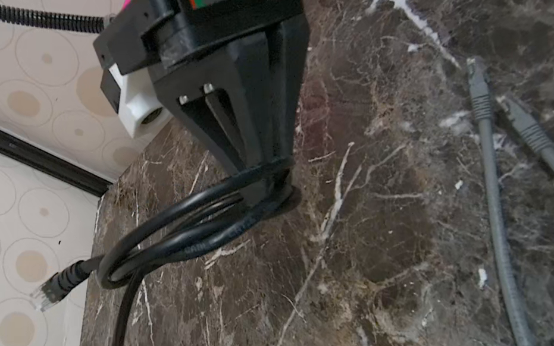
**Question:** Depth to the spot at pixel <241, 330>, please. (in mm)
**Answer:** 367

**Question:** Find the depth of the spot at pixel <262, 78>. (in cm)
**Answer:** 17.6

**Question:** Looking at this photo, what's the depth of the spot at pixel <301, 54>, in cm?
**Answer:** 19.4

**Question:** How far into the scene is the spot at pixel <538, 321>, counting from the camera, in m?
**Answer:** 0.243

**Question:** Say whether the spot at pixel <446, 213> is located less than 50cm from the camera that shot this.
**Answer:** Yes

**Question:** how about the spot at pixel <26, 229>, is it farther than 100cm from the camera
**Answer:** No

